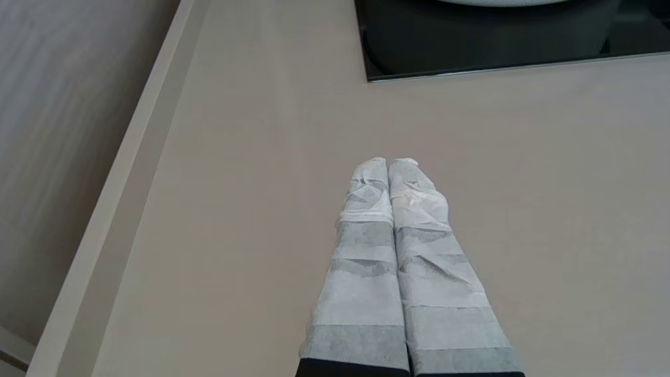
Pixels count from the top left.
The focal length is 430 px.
> How far is point <297, 247> from where the picture was taken? Measure in cm.
28.3
> what's the real distance point <59, 225> to point <312, 205>
Measure in cm.
18.9
> How far does the camera sit from point <312, 205>? Measure in cm.
30.4
> If I'm looking through this camera, how far away is point <79, 89>? Measure in cm.
35.9
> Point <325, 247> vs point <59, 225>, which is nearer the lens?
point <325, 247>
> What distance is point <533, 177> from the camera at? Measure in cm.
30.0
> I'm wondering how far point <533, 177> is from point <79, 89>. Measure in cm.
35.9
